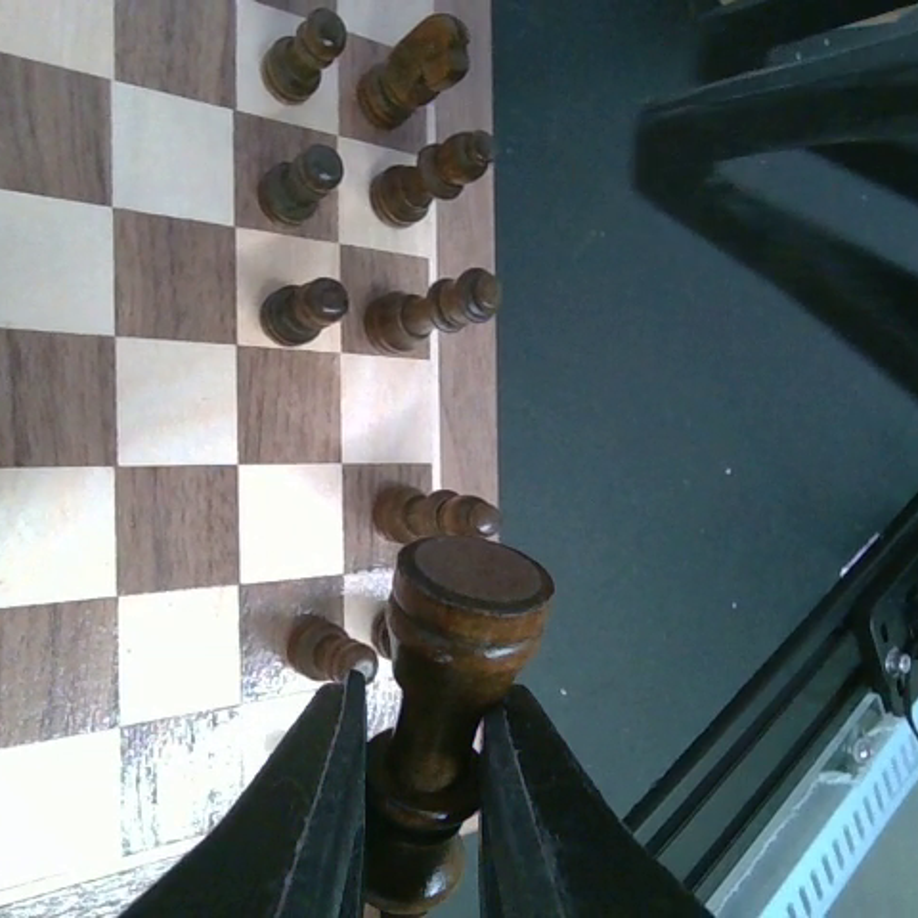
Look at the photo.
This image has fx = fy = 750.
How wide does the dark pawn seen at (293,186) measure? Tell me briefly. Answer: Somewhere near 1.3 cm.
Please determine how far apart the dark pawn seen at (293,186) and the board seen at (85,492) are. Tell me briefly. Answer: That's roughly 8.9 cm.
